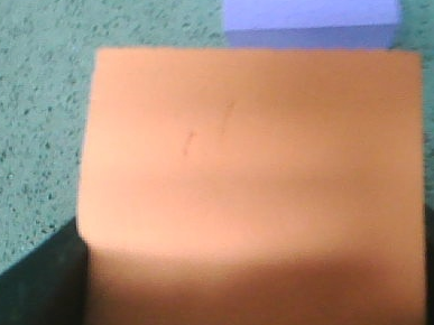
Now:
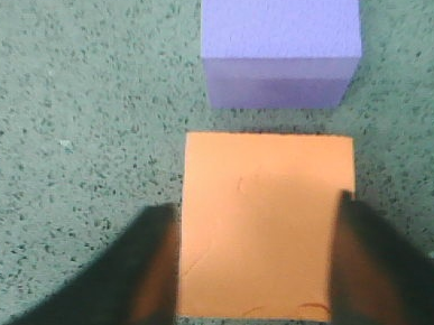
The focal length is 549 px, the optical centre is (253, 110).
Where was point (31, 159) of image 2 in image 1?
[58, 137]
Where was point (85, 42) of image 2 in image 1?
[107, 16]
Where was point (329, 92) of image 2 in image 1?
hidden
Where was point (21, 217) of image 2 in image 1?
[50, 197]
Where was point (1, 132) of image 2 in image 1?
[26, 111]
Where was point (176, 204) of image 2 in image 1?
hidden
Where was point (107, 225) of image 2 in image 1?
hidden
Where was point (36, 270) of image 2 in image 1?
hidden
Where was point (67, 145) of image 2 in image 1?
hidden
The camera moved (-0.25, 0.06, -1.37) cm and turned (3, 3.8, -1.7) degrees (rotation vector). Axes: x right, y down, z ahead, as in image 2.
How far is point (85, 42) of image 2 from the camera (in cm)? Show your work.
Match in image 1: (107, 16)
Lens distortion: small
With the camera's turn undone = (107, 16) rotated by (-3, -3.8, 1.7) degrees = (71, 39)
Parallax in x = 71 - 85 = -14 px
Pixels from centre = 71 - 253 = -182 px
Depth = (focal length × move right - pixels from centre × move ahead) / parallax = (549 × (-0.25) - (-182) × (-1.37)) / (-14) = (-137.25 - 249.34) / (-14) = -386.59 / (-14) = 27.6 cm
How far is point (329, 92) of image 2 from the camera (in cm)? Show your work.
Match in image 1: hidden, so can't triangulate
Depth by eye ≈ 23.9 cm
